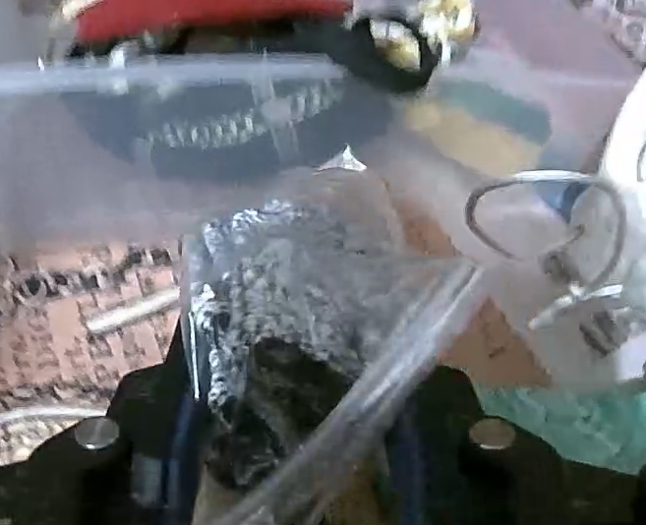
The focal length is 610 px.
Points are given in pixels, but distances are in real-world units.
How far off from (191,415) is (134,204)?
10.2cm

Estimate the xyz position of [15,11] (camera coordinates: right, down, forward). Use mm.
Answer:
(-147, -115, 241)

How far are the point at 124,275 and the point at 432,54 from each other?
4.54 inches

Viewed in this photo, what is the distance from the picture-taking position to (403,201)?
22.3 cm

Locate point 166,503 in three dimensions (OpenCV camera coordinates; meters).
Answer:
(-0.020, 0.033, 0.075)

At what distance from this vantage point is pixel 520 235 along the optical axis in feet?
0.792

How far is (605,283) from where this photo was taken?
0.177 m

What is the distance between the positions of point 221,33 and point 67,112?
4.8 centimetres

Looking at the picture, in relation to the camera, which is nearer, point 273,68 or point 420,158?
point 273,68

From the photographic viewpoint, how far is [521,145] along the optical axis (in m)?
0.216

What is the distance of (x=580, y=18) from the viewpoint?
0.236 m

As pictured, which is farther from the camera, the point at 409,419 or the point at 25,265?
the point at 25,265

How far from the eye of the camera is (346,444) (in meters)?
0.088

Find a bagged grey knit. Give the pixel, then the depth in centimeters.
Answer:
(288, 289), 9.8 centimeters

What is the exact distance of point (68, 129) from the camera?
13.8 cm

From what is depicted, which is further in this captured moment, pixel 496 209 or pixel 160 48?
pixel 496 209

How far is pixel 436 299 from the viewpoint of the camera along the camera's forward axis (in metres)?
0.103

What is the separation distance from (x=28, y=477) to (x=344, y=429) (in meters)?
0.046
